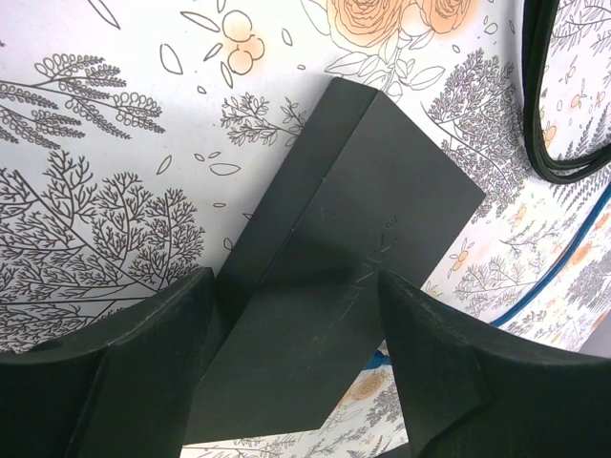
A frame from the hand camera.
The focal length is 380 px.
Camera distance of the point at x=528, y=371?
5.4 cm.
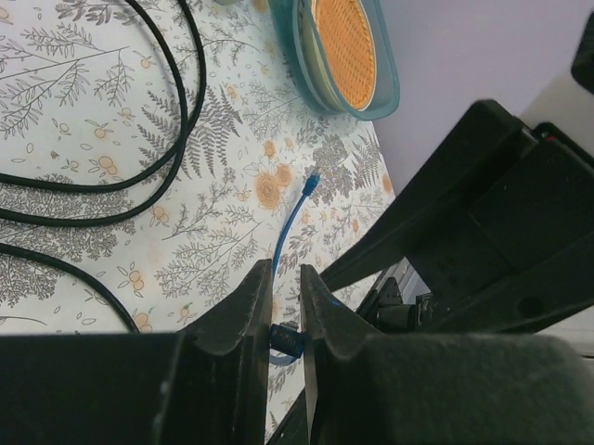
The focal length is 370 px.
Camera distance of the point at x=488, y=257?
17.2 cm.
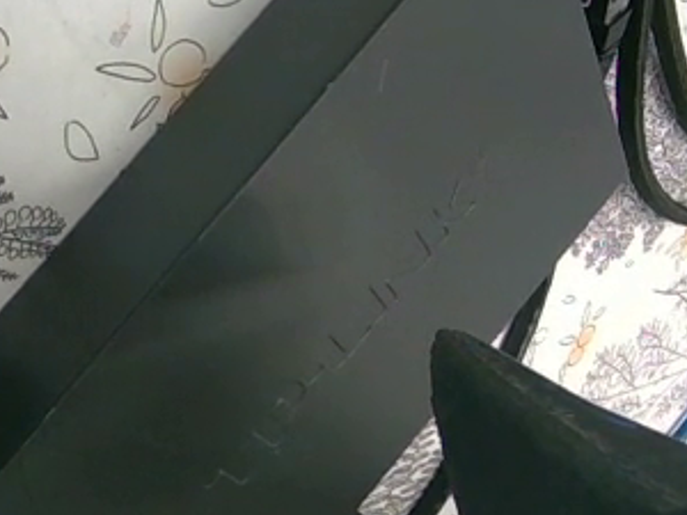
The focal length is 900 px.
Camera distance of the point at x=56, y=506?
14.4 cm.
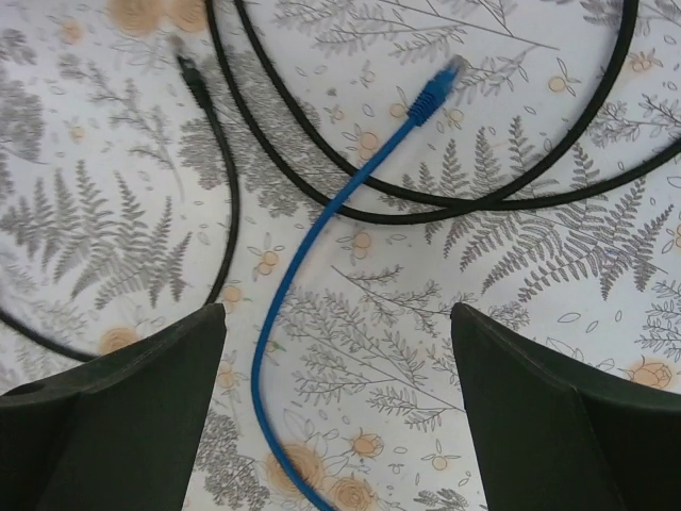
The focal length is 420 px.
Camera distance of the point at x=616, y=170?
22.8 cm.
